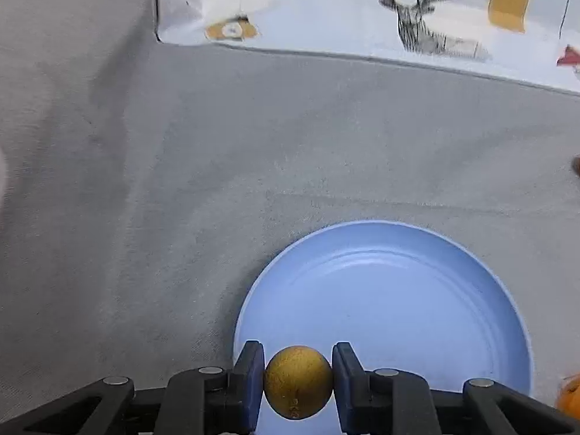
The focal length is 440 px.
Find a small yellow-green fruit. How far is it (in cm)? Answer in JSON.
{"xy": [298, 377], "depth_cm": 12.8}
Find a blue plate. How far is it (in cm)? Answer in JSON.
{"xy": [415, 303], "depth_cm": 29.0}
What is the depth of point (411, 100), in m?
0.42
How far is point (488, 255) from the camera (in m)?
0.33
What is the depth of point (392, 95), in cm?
42.2
